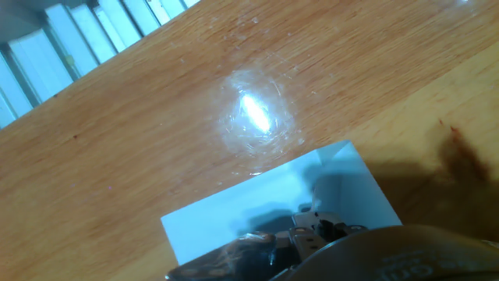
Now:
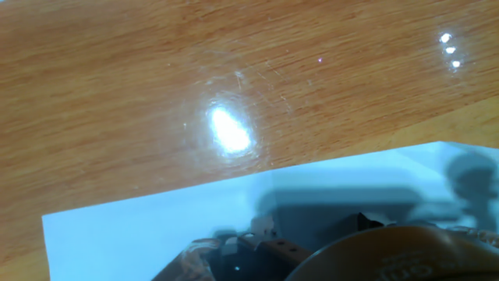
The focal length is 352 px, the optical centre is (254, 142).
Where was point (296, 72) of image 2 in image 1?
[319, 70]
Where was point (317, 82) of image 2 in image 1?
[337, 73]
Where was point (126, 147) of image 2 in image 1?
[206, 156]
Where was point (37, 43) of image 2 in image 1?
[124, 95]
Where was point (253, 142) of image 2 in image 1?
[298, 131]
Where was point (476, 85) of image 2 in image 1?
[466, 45]
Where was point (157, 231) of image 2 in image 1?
[243, 211]
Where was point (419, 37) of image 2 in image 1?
[411, 18]
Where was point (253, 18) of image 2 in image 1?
[277, 36]
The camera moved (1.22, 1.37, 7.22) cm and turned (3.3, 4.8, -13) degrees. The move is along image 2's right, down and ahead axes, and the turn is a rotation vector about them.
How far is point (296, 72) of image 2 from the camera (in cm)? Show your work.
In image 1: (319, 70)
Lens distortion: small
Without the rotation = (319, 70) rotated by (-3.3, -4.8, 13) degrees = (301, 104)
Shift in y = 104 - 72 = 32 px
Pixels from centre = 104 - 142 = -38 px
Depth = (focal length * move down - pixels from centre * move ahead) / shift = (352 * 1.37 - (-38) * 7.22) / 32 = (482.24 - (-274.36)) / 32 = 756.6 / 32 = 23.6 cm
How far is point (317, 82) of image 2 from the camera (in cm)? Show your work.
In image 1: (337, 73)
Lens distortion: small
Without the rotation = (337, 73) rotated by (-3.3, -4.8, 13) degrees = (317, 111)
Shift in y = 111 - 82 = 29 px
Pixels from centre = 111 - 142 = -31 px
Depth = (focal length * move down - pixels from centre * move ahead) / shift = (352 * 1.37 - (-31) * 7.22) / 29 = (482.24 - (-223.82)) / 29 = 706.06 / 29 = 24.3 cm
